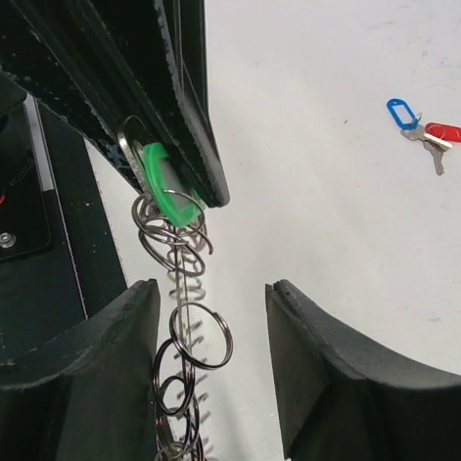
Input: Side of the red key with respect to the end effector: left or right?
Output: right
Input: How far forward along the tool axis does the red key sit relative to the gripper's fingertips in mm? A rough figure will do.
Output: 296
